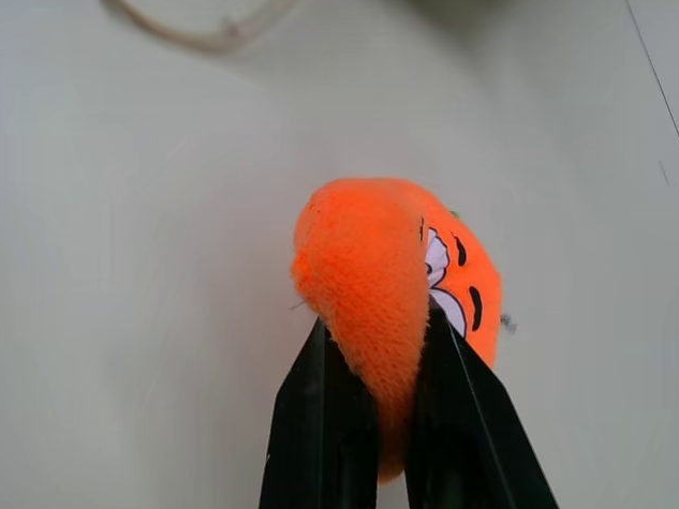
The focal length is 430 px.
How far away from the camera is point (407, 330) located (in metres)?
0.067

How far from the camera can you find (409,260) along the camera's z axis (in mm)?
70

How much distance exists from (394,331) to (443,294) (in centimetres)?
4.7

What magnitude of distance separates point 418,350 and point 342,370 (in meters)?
0.013

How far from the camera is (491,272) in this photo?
0.125 meters

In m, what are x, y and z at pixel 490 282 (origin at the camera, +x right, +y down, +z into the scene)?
(0.044, 0.008, 0.124)

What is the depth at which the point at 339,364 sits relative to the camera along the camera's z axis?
66 millimetres

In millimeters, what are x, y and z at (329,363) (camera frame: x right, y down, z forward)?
(-2, 17, 66)

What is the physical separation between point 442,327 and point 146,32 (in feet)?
0.525

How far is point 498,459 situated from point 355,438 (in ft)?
0.065

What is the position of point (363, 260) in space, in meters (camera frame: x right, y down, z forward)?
(0.004, 0.001, 0.067)

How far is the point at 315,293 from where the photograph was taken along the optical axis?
70 mm

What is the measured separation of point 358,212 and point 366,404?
0.116 ft

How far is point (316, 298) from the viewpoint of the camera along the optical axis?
71 mm

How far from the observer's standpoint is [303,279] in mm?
75

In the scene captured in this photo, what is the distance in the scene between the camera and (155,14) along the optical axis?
0.162 m

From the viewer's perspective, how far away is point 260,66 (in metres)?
0.172
